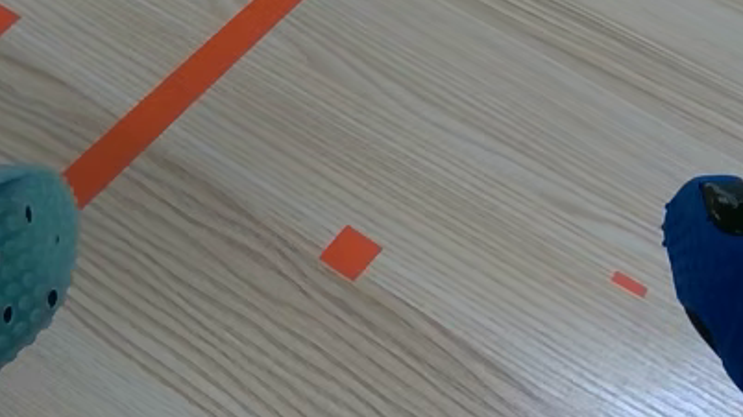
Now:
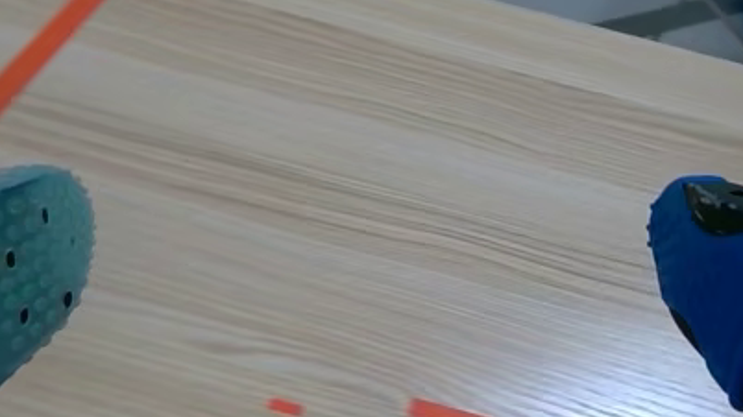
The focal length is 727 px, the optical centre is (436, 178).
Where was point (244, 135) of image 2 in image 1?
[608, 2]
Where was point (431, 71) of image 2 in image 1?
out of view
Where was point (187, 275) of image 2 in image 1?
[542, 129]
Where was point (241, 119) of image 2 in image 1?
out of view
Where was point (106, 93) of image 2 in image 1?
out of view
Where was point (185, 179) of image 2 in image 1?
[547, 33]
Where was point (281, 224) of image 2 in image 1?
[639, 101]
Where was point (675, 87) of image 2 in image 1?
out of view
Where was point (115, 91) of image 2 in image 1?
out of view
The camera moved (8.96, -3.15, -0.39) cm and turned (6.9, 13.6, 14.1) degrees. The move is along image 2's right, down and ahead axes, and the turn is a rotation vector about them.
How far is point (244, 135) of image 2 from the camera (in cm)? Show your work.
Same point in image 1: (608, 2)
Lens distortion: small
Corrected for the turn = (608, 2) rotated by (-6.9, -13.6, -14.1) degrees = (397, 81)
Disparity in x = 397 − 244 = 153 px
Pixels from centre = 397 − 436 = -39 px
Depth = (focal length × move right − pixels from centre × move ahead) / disparity = (727 × 8.96 − (-39) × (-0.39)) / 153 = (6513.92 − 15.21) / 153 = 6498.71 / 153 = 42.5 cm
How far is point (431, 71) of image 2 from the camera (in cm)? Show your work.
Same point in image 1: out of view, so can't triangulate
Estimated depth ≈ 47.9 cm
